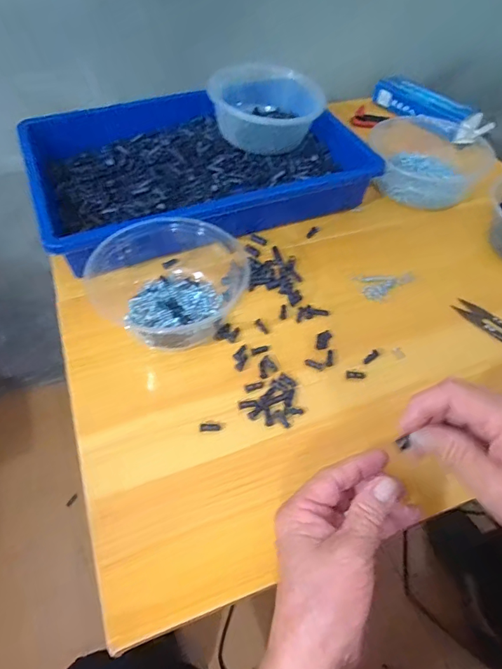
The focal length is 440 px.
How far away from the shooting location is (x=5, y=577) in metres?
0.733

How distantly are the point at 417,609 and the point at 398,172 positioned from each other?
2.223ft

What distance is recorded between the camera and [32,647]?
70.1cm

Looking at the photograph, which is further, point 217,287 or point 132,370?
point 217,287

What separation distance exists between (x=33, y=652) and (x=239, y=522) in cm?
63.2

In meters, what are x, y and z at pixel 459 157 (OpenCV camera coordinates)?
(0.300, -0.256, 0.637)

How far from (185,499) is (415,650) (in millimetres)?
622

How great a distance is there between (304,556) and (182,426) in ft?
0.469

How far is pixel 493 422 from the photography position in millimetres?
239

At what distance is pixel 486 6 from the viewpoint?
87.1 centimetres

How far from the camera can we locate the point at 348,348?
40.3 centimetres

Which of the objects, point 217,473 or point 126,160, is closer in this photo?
point 217,473

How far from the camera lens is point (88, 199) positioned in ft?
1.656

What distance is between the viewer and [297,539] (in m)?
0.253

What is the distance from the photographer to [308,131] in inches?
22.22

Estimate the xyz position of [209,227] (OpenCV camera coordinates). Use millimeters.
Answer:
(-39, -101, 419)

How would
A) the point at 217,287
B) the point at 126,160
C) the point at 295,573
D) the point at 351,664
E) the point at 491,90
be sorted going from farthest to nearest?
1. the point at 491,90
2. the point at 351,664
3. the point at 126,160
4. the point at 217,287
5. the point at 295,573

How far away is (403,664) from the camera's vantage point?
27.08 inches

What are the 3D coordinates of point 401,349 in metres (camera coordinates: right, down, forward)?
(0.137, 0.014, 0.402)

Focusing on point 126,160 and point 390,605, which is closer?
point 126,160

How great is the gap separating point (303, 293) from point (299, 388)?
4.48 inches

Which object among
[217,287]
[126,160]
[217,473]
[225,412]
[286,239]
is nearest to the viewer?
[217,473]

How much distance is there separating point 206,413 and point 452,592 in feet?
1.993
